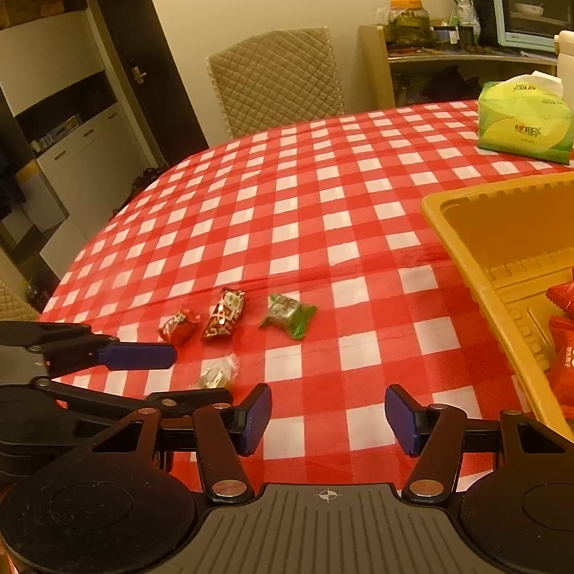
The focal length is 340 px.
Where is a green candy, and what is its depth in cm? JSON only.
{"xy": [289, 313], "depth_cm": 25.1}
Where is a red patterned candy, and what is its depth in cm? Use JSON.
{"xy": [224, 313], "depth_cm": 26.4}
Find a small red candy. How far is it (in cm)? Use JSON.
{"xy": [178, 325], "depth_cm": 26.5}
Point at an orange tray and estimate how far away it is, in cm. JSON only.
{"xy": [472, 274], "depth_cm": 17.1}
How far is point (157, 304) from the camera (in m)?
0.312
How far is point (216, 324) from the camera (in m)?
0.261
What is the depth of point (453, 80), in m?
1.009
